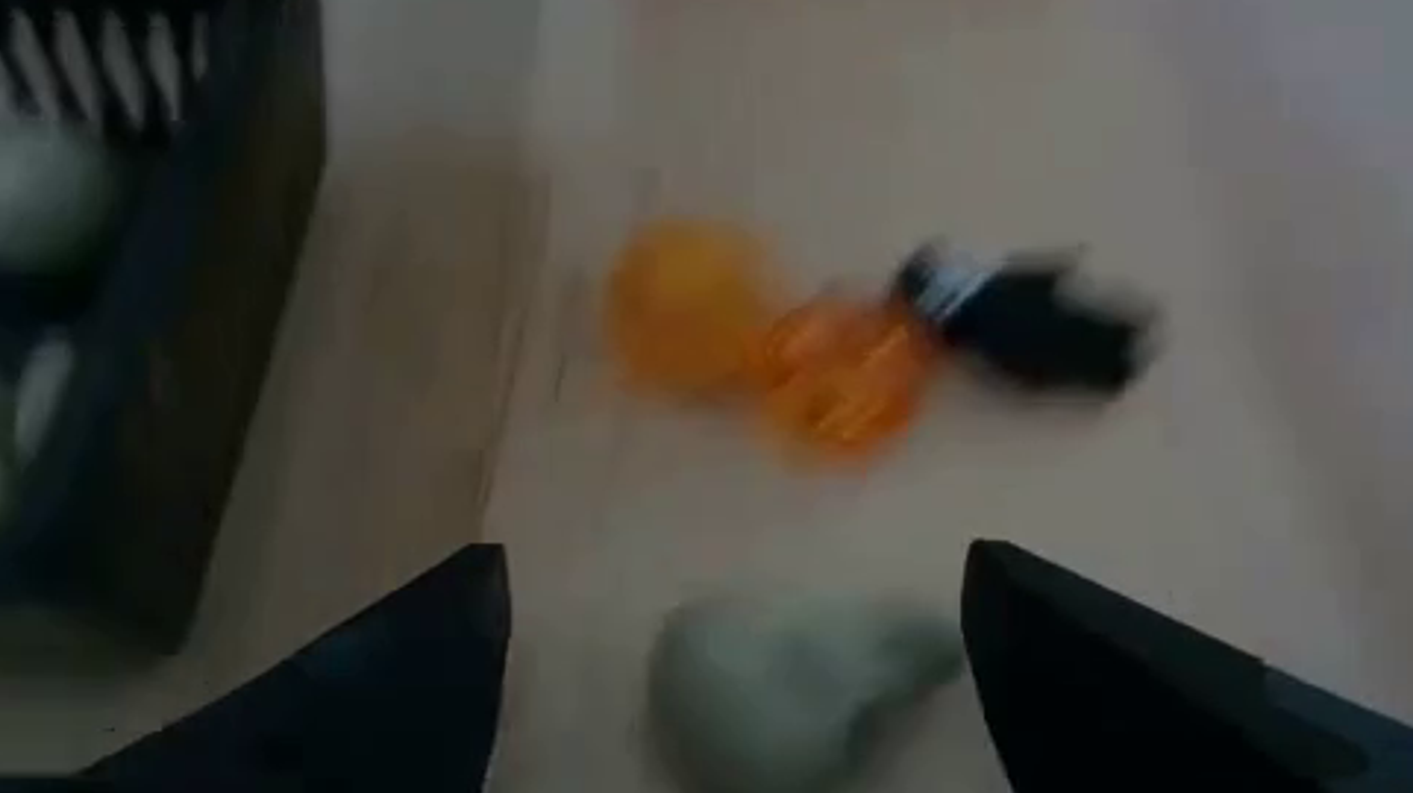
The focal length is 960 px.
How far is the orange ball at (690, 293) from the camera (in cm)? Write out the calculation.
True size: about 2.4 cm
Opposite edges: (667, 388), (708, 222)
Apparent size = sqrt((708 - 667)^2 + (388 - 222)^2) = 171 px
Depth = focal length * true size / apparent size = 960 * 2.4 / 171 = 13.5 cm
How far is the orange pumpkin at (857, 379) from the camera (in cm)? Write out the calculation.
True size: about 2.3 cm
Opposite edges: (758, 367), (924, 388)
Apparent size = sqrt((924 - 758)^2 + (388 - 367)^2) = 167 px
Depth = focal length * true size / apparent size = 960 * 2.3 / 167 = 13.2 cm
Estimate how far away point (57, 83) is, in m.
0.15
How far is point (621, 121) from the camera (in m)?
0.17
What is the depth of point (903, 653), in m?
0.11
